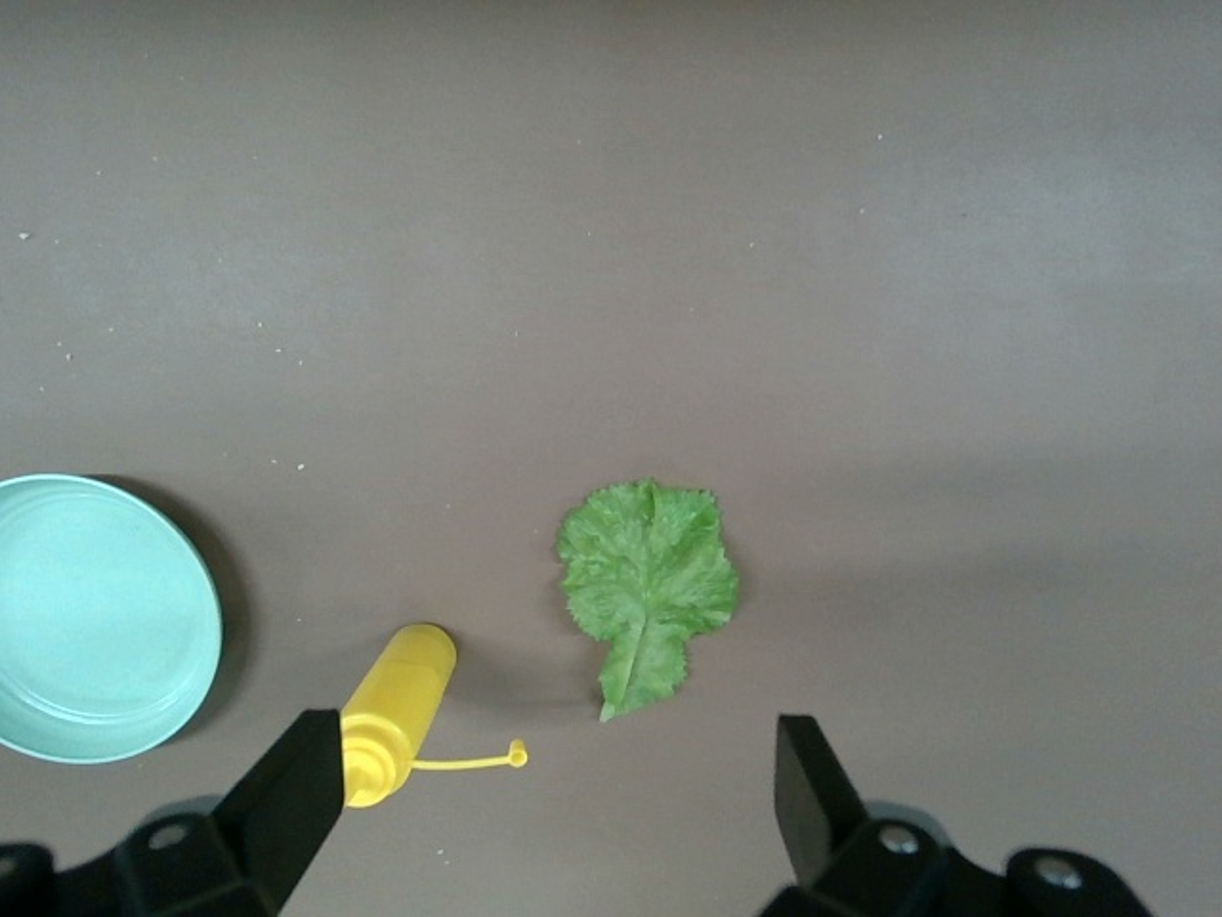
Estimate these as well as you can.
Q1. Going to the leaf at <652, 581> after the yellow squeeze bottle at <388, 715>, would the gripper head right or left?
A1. Right

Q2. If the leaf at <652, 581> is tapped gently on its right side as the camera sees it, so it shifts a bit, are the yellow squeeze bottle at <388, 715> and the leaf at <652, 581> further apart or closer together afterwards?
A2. Closer together

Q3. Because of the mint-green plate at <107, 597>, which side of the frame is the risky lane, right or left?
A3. Left

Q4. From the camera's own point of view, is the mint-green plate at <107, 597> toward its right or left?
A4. Left

